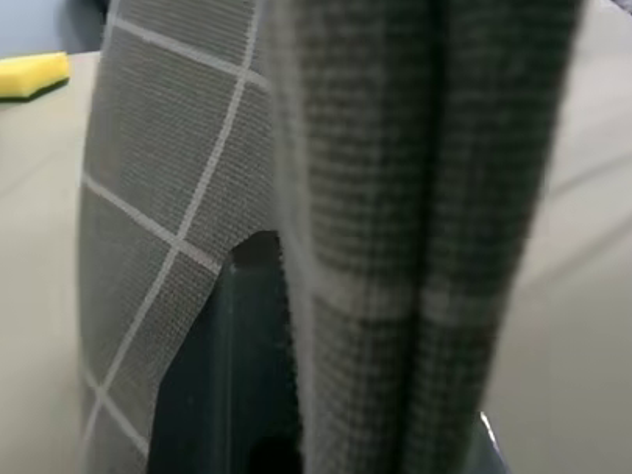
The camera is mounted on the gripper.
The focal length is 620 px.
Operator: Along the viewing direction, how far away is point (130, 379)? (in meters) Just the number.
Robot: 0.111
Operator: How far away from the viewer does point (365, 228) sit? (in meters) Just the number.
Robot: 0.051
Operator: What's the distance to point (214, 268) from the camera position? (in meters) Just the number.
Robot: 0.100
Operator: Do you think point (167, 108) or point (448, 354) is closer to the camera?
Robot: point (448, 354)
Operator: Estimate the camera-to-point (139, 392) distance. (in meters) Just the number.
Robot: 0.109
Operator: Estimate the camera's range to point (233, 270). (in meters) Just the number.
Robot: 0.076
